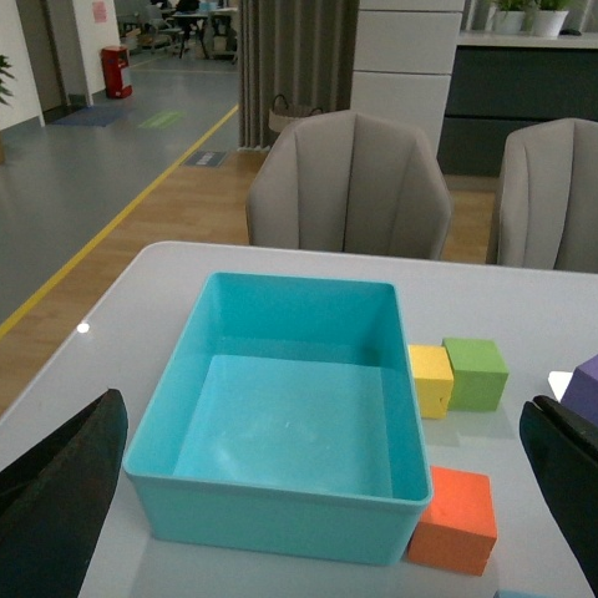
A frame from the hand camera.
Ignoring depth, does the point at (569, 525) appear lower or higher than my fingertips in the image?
Lower

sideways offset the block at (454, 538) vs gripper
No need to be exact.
Right: 0.14 m

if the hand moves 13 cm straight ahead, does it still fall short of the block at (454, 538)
Yes

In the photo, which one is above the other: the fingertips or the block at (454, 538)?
The fingertips

